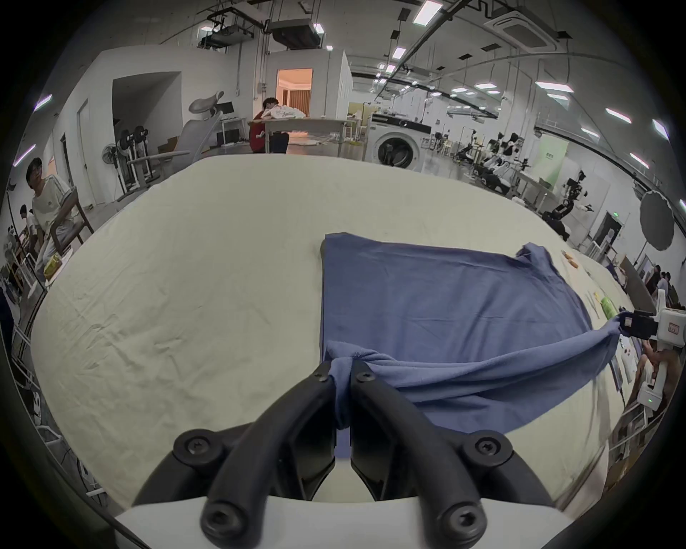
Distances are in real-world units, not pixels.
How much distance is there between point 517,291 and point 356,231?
0.353m

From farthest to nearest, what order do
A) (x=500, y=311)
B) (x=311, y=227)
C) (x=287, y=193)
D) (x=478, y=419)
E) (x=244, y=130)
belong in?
(x=244, y=130)
(x=287, y=193)
(x=311, y=227)
(x=500, y=311)
(x=478, y=419)

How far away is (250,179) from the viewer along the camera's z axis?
1.802ft

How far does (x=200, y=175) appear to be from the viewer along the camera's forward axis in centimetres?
58.6

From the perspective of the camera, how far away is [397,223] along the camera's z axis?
416 mm

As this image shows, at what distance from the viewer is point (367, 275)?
0.293m

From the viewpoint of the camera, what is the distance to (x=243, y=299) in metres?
0.238

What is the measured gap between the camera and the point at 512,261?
1.146 ft

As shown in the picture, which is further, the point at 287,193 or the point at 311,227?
the point at 287,193

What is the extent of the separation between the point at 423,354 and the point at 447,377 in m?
0.086

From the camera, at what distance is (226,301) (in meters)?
0.231

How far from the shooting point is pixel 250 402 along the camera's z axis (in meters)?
0.154

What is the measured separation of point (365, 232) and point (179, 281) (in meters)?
0.331

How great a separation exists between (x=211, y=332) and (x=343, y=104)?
7.525m

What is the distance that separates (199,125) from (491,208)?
1.832m

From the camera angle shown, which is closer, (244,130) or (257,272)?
(257,272)

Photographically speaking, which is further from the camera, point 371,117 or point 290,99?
point 290,99

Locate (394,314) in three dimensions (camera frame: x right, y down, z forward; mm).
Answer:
(64, 50, 248)

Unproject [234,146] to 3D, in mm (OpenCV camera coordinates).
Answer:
(-2938, -3452, 4223)

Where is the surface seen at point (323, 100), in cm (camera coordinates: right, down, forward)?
(-60.7, -531.0, 465.2)

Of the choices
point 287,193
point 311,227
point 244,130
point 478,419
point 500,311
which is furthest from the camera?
point 244,130

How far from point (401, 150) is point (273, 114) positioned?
131.9cm

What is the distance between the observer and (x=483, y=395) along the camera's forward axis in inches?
5.26
